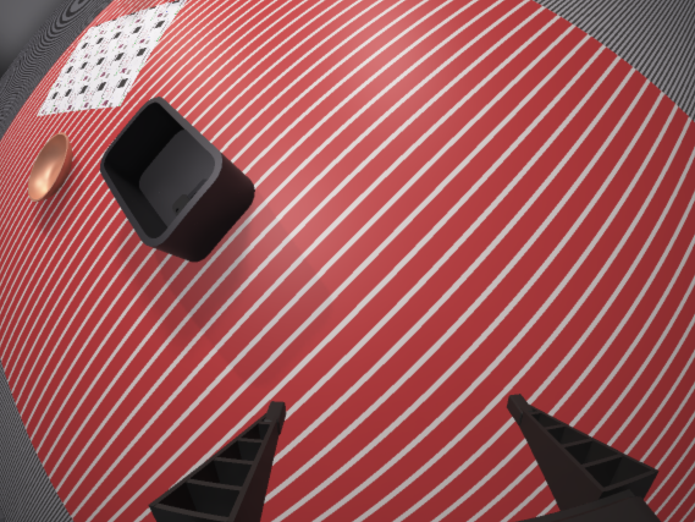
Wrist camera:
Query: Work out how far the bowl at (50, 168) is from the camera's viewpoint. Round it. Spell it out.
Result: thirty-nine centimetres
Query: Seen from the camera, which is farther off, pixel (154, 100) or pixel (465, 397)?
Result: pixel (154, 100)
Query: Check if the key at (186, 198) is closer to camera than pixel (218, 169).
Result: nope
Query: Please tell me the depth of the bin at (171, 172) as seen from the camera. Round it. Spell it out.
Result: thirty-three centimetres
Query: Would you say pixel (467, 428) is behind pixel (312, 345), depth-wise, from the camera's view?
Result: nope
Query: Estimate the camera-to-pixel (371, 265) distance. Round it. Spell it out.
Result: twenty-seven centimetres
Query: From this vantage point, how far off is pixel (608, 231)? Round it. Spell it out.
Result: twenty-three centimetres
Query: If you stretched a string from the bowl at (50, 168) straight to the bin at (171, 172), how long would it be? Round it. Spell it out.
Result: twenty-seven centimetres
